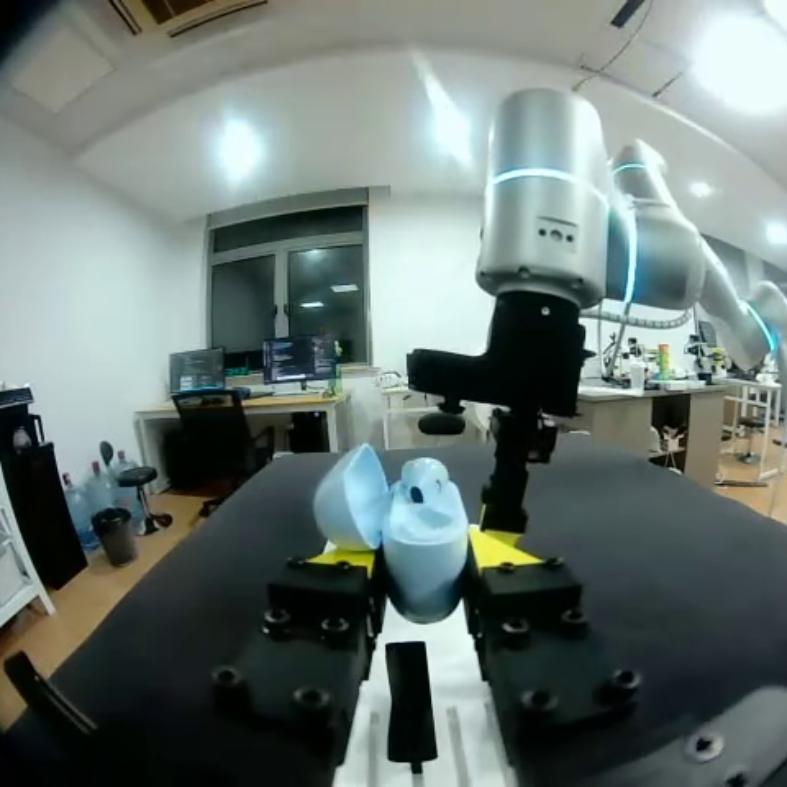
Estimate the camera's range to the light blue earbud case at (425, 551). Use centimeters. Leave out the unit.
Answer:
8.6
From this photo, how wide is the light blue earbud case at (425, 551)? Use centimeters. Leave out the unit.
Answer:
2.4
